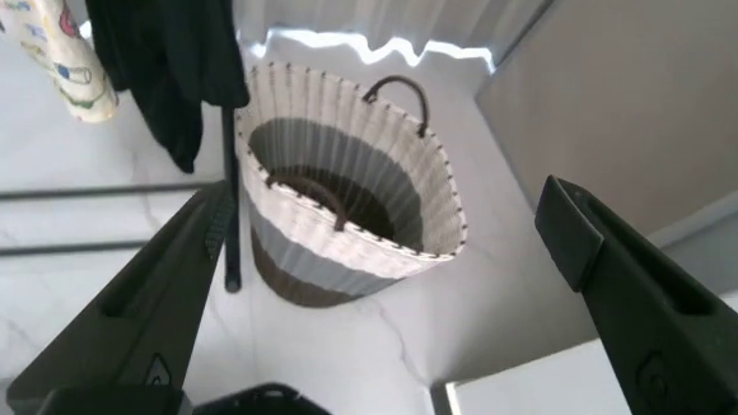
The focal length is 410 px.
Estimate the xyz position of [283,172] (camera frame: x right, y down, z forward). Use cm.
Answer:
(-22.3, -9.3, 106.8)

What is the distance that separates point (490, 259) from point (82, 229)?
3.757 feet

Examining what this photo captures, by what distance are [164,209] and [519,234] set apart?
1097 mm

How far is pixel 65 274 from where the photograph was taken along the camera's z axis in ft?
3.078

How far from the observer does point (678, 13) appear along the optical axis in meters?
1.054

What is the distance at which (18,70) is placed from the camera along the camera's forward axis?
45.83 inches

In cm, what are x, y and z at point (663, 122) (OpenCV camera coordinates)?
(77.5, -22.3, 109.5)

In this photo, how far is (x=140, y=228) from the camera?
3.428 ft

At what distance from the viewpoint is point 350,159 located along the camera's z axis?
104.2cm

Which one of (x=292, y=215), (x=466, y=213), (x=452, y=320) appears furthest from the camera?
(x=466, y=213)

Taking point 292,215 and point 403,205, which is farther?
point 403,205

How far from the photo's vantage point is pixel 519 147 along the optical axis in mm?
1517

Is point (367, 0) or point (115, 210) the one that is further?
point (367, 0)

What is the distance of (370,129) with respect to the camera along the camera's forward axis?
93.6cm

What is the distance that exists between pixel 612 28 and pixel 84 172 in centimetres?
154.5

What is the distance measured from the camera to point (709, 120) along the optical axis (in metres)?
1.008

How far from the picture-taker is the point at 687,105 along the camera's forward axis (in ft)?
3.425

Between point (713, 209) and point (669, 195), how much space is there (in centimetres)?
9.8

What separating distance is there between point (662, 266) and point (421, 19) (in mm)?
1665

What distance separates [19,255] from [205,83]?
2.677ft

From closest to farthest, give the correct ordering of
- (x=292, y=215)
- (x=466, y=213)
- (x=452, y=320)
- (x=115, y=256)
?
1. (x=292, y=215)
2. (x=115, y=256)
3. (x=452, y=320)
4. (x=466, y=213)

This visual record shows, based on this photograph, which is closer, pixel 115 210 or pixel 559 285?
pixel 115 210

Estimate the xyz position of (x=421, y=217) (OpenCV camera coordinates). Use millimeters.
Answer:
(116, 20, 918)
